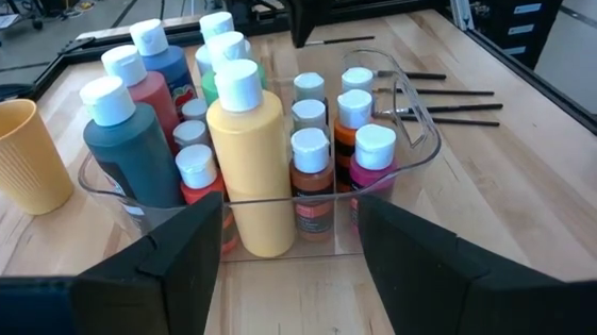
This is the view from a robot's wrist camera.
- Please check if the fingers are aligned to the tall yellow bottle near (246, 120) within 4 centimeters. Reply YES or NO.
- YES
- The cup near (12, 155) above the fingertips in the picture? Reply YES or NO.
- YES
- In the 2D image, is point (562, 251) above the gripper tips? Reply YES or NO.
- NO
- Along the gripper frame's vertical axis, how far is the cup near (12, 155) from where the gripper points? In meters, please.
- down by 0.059 meters
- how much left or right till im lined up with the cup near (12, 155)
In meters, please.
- left by 0.237 meters
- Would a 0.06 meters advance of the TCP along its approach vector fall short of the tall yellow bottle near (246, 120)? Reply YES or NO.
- YES
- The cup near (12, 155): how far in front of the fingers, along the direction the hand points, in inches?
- 7.6 inches
